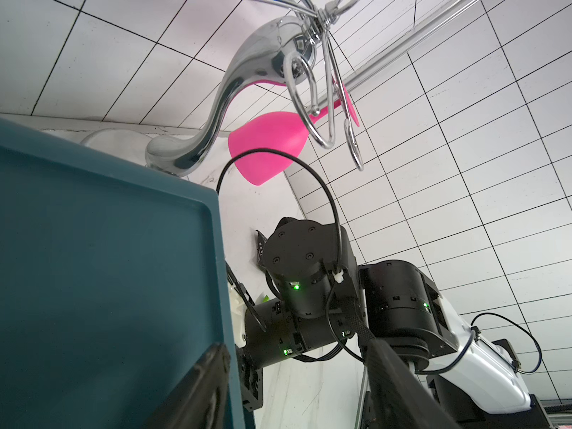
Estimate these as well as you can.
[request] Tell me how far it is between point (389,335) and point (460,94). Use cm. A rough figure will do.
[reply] approximately 63 cm
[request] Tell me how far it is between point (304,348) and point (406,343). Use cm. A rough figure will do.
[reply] approximately 10 cm
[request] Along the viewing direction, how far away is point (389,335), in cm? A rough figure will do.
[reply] approximately 20 cm
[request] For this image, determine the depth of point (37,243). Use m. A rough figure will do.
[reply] approximately 0.08 m
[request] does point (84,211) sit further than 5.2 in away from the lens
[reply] no
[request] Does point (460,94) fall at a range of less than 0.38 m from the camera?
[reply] no
